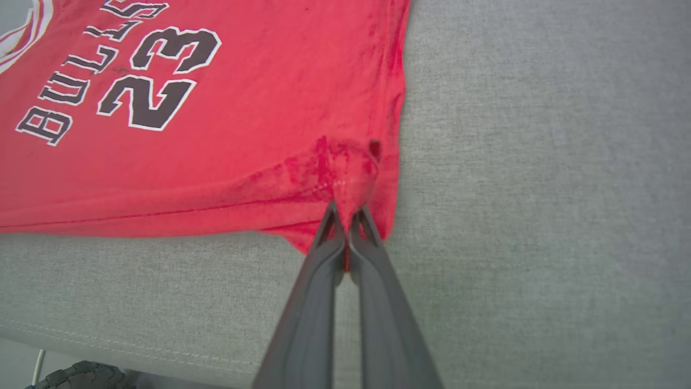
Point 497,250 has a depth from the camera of 134 millimetres.
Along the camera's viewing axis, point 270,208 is 150 millimetres out.
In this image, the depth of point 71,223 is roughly 171 millimetres.
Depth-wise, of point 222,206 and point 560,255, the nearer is point 560,255.
